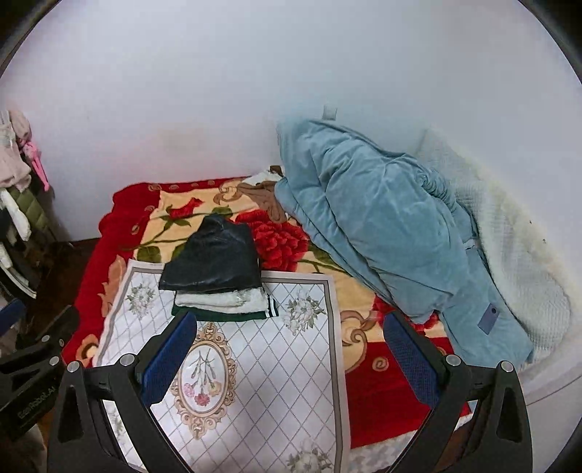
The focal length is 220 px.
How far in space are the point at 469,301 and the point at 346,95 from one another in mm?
1149

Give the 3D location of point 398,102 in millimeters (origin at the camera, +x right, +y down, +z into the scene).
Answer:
(629, -828, 1010)

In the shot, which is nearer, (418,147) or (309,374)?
(309,374)

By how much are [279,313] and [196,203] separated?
2.284 ft

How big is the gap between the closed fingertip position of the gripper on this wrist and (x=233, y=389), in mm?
565

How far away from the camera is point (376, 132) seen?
1.153 meters

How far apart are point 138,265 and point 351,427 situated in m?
0.943

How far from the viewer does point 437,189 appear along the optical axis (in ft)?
2.444

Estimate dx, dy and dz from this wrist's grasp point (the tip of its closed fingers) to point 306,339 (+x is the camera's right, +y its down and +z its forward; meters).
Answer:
(0.052, 0.248, 0.531)

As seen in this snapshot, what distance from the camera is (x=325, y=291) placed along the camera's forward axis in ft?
2.550

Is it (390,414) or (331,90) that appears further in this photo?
(331,90)

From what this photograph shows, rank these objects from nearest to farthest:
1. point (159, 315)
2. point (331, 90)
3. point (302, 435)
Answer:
point (302, 435) → point (159, 315) → point (331, 90)

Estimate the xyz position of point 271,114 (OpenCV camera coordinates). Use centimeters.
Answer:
(-8.9, -67.6, 102.2)

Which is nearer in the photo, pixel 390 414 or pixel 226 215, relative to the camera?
pixel 390 414

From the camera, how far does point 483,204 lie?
802 mm

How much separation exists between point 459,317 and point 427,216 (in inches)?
17.77

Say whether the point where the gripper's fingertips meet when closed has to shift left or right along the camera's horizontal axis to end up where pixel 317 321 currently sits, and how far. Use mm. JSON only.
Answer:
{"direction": "right", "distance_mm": 91}

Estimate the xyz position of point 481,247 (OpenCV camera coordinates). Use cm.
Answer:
(97.0, 0.4, 84.4)

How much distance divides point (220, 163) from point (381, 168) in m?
0.870

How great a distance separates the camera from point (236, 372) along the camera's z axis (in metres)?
0.569

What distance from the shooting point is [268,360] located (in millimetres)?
607

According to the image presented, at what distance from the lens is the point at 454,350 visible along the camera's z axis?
0.652 m

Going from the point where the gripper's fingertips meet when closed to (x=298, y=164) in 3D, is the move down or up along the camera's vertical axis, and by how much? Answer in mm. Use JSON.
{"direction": "up", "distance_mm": 387}

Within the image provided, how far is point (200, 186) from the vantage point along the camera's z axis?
116.2 centimetres

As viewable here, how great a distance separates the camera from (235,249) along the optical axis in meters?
0.656

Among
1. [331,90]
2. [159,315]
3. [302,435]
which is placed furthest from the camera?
[331,90]

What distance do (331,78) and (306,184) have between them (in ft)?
1.962
